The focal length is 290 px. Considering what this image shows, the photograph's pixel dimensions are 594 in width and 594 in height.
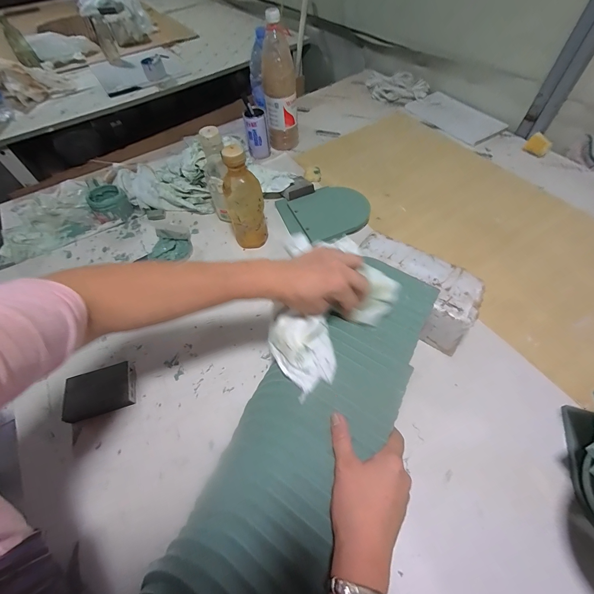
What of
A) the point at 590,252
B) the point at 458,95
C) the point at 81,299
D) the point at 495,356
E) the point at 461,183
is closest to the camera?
the point at 81,299

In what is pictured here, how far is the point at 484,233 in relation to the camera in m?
0.674

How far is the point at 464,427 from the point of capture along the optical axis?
0.442 metres

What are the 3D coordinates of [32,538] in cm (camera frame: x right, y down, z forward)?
(-21.0, 19.2, 23.2)

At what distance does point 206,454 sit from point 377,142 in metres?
0.849

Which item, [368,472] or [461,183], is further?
[461,183]

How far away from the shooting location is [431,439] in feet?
1.432

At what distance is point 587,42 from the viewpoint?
683 mm

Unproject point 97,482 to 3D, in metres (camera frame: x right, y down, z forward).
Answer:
(-0.286, 0.266, 0.420)

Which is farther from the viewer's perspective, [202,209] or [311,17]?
[311,17]

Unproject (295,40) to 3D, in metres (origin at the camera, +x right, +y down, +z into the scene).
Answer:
(-0.009, -1.127, 1.287)

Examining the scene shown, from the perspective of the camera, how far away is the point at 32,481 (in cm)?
41.7

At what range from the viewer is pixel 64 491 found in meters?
0.414

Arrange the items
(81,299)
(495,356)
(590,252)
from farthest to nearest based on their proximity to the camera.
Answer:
(590,252), (495,356), (81,299)

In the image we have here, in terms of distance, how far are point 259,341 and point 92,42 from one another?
1.627m

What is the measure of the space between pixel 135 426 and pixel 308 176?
666mm

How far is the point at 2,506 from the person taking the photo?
0.234 meters

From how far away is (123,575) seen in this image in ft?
1.182

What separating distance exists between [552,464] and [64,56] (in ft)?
6.769

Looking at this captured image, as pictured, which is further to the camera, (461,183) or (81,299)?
(461,183)

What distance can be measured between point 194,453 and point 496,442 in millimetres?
446

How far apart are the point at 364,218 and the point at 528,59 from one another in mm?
716

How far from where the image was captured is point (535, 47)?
807 millimetres
